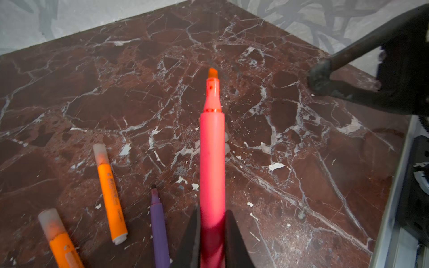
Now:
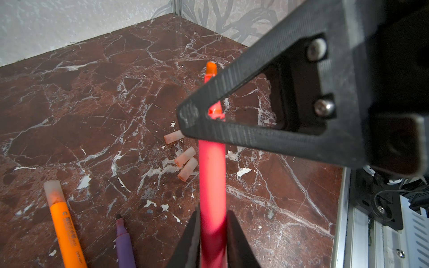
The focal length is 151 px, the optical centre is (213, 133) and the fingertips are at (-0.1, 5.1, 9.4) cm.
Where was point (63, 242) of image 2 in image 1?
[107, 199]
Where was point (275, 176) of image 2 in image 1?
[310, 177]
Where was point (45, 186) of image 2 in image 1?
[94, 148]
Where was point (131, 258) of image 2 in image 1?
[163, 226]
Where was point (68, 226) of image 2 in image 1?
[111, 186]
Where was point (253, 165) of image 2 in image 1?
[287, 162]
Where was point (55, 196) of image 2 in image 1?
[102, 158]
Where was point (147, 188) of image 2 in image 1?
[180, 165]
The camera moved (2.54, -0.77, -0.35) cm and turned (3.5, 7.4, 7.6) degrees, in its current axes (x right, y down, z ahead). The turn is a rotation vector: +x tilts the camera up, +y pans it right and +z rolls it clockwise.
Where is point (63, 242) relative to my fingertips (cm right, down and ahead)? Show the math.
In image 1: (107, 199)
Lens distortion: small
Corrected for the turn = (107, 199) rotated by (-3.5, -7.4, -7.6) degrees = (83, 235)
Parallax in x = 83 - 63 = 20 px
Pixels from centre = 83 - 213 = -130 px
Depth = (focal length · move right - pixels from centre · move ahead) / parallax = (151 · 2.54 - (-130) · (-0.35)) / 20 = (383.54 - 45.5) / 20 = 338.04 / 20 = 16.9 cm
Right of the camera ≈ -17.0 cm
Down from the camera ≈ 11.5 cm
From the fingertips = (right, down, depth) - fingertips = (-17.0, 11.5, 16.9) - (-0.1, 5.1, 9.4) = (-16.9, 6.4, 7.5) cm
Would closing now pinch that exact spot? no
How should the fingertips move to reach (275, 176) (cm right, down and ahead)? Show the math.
In image 1: (310, 177)
Lens distortion: small
Corrected for the turn = (310, 177) rotated by (-3.5, -7.4, -7.6) degrees = (291, 172)
Parallax in x = 291 - 275 = 16 px
Pixels from centre = 291 - 213 = 78 px
Depth = (focal length · move right - pixels from centre · move ahead) / parallax = (151 · 2.54 - 78 · (-0.35)) / 16 = (383.54 - (-27.3)) / 16 = 410.84 / 16 = 25.7 cm
Right of the camera ≈ 10.6 cm
Down from the camera ≈ 6.9 cm
From the fingertips = (right, down, depth) - fingertips = (10.6, 6.9, 25.7) - (-0.1, 5.1, 9.4) = (10.7, 1.8, 16.3) cm
Would closing now pinch that exact spot? no
